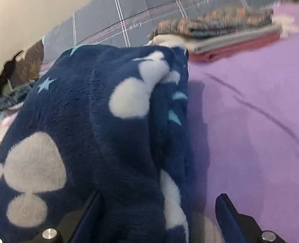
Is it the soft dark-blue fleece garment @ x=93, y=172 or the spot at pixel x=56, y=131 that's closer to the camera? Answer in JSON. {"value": "soft dark-blue fleece garment @ x=93, y=172"}
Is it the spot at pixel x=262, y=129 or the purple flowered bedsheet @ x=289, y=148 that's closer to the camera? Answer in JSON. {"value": "purple flowered bedsheet @ x=289, y=148"}
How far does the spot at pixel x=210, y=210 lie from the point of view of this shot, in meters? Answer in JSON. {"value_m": 0.114}
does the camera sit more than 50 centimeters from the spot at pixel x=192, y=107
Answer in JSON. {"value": false}
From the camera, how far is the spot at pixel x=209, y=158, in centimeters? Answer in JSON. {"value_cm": 14.4}
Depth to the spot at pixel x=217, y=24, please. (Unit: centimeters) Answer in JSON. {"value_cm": 31.4}
